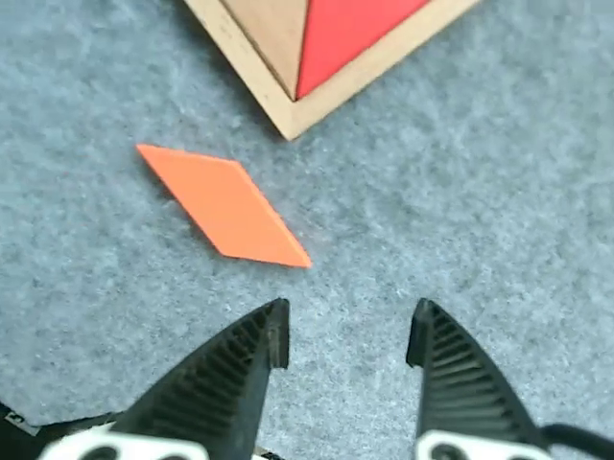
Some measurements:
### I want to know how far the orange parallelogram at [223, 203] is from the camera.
154 mm

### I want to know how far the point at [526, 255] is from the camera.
178 mm

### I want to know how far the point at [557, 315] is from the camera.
185 mm

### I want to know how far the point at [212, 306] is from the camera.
173 mm

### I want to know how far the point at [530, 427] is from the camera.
80 mm

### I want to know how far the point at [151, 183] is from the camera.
160 mm

